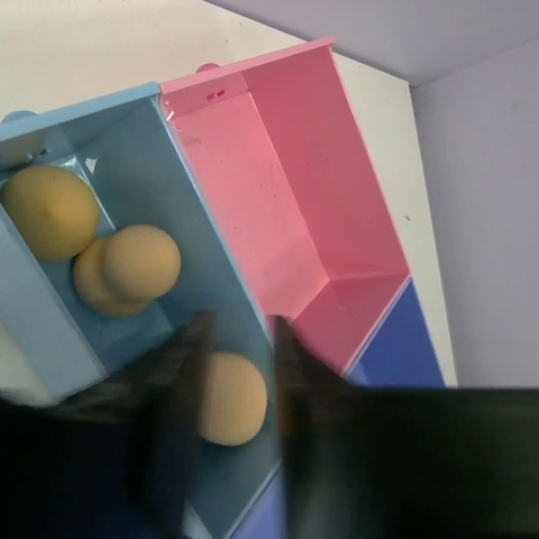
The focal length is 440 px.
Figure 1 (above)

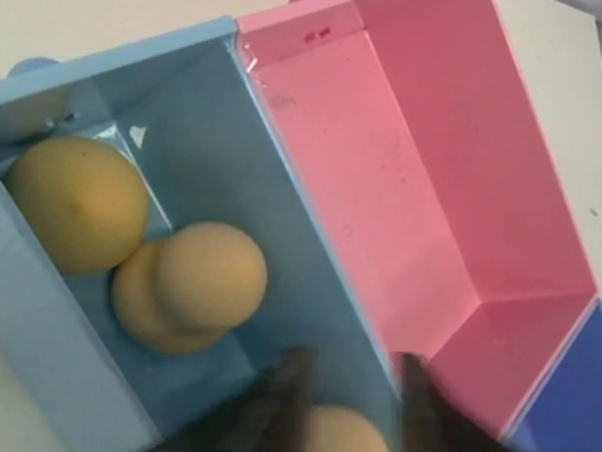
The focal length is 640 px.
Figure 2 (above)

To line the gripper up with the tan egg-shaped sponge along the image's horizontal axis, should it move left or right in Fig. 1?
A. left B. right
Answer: A.
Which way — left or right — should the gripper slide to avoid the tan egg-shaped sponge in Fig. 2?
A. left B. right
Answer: B.
